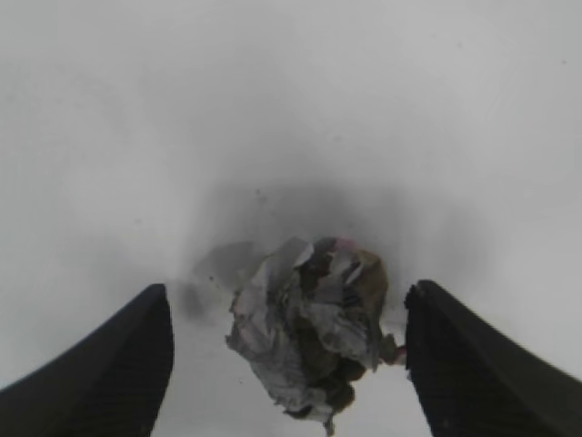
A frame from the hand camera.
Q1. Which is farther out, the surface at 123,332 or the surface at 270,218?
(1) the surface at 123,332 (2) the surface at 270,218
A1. (2) the surface at 270,218

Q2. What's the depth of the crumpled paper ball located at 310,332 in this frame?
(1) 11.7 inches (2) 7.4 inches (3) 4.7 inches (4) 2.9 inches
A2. (3) 4.7 inches

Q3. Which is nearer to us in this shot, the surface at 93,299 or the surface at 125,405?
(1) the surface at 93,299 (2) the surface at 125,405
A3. (2) the surface at 125,405

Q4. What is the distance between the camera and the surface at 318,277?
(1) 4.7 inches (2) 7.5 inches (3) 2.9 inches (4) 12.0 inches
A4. (1) 4.7 inches

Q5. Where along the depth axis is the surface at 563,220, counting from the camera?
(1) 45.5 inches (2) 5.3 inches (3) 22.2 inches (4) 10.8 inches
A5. (2) 5.3 inches

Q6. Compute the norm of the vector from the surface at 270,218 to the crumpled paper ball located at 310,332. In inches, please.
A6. 1.3 inches.

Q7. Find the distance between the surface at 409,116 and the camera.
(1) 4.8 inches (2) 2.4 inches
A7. (1) 4.8 inches

